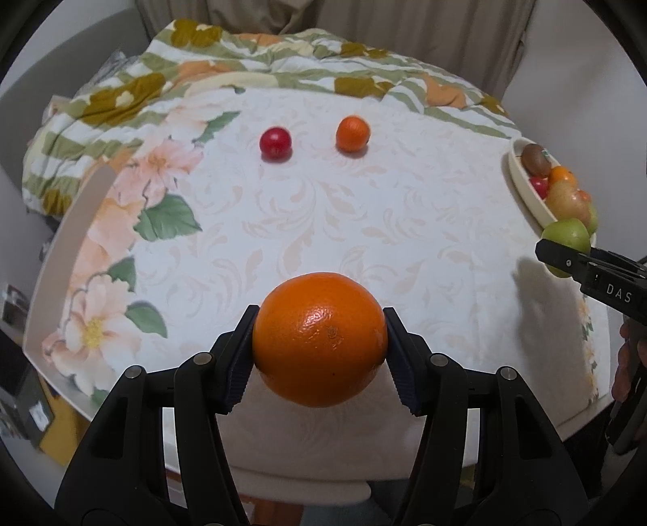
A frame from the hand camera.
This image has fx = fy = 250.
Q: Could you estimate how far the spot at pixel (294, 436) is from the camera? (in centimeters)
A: The spot at pixel (294, 436) sits about 11.6 centimeters away.
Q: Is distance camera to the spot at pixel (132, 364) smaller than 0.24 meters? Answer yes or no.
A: yes
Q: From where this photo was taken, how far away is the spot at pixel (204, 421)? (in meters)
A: Roughly 0.047 meters.
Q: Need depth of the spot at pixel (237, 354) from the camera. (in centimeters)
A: It's 7.8 centimeters away.
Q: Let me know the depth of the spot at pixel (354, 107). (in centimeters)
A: Somewhere near 27.9 centimeters.
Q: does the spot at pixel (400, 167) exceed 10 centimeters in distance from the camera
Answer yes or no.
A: yes
